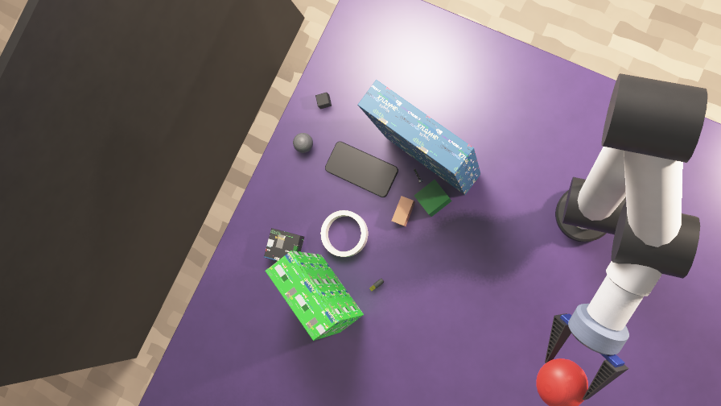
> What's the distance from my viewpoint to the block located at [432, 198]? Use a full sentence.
The block located at [432, 198] is at a depth of 1.45 meters.
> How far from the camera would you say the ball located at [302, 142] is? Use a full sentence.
The distance between the lens and the ball located at [302, 142] is 1.53 meters.
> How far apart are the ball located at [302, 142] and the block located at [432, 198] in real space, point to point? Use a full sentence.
The 3D distance between the ball located at [302, 142] and the block located at [432, 198] comes to 0.30 meters.
